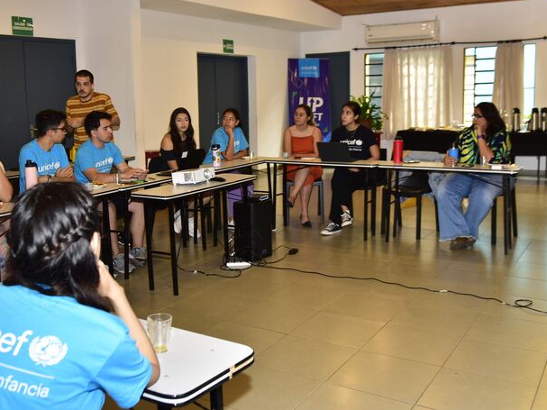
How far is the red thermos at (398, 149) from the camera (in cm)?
593.8
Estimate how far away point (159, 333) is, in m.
1.981
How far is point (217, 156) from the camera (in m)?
5.984
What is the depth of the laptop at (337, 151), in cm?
604.3
